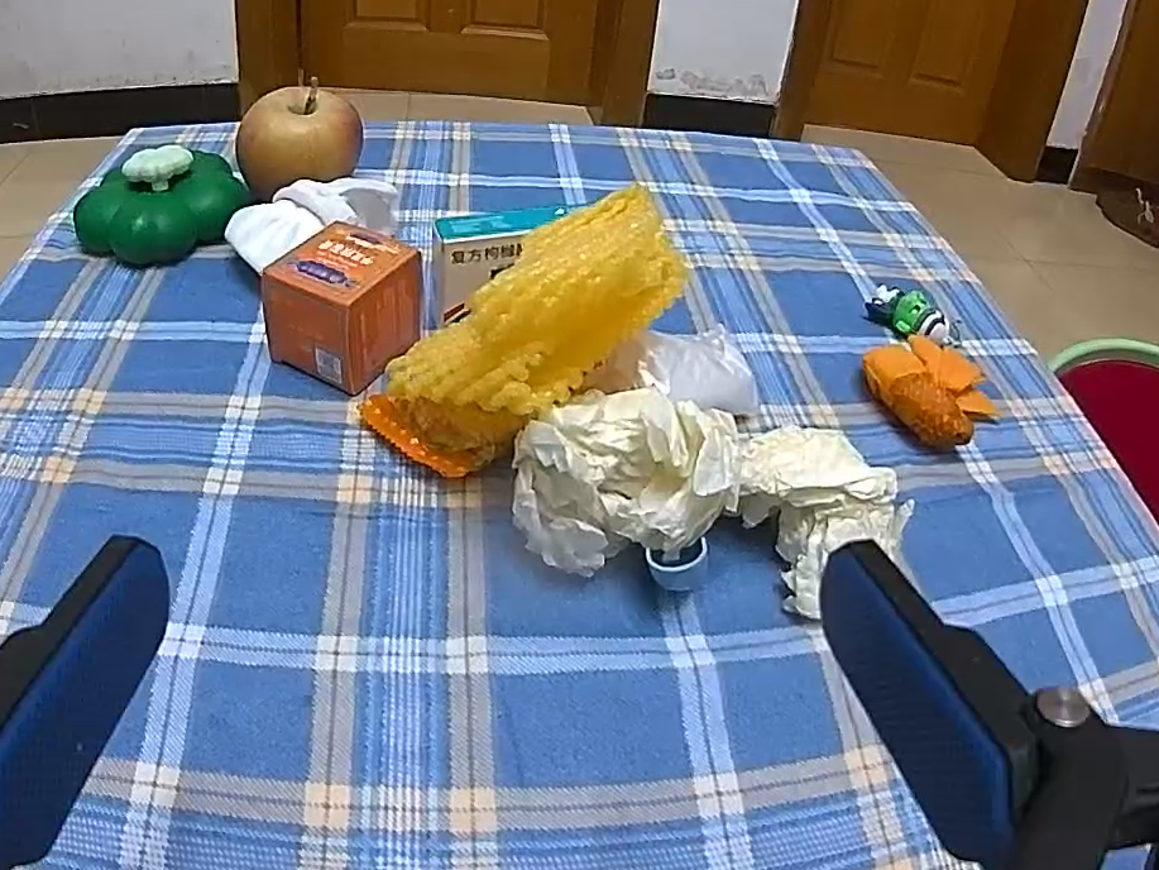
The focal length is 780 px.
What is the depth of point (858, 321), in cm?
36.2
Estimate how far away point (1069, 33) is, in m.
1.708
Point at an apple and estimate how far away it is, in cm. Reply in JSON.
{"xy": [302, 132], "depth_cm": 38.4}
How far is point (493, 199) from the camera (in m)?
0.435
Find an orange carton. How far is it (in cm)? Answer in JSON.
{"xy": [344, 302], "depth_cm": 27.6}
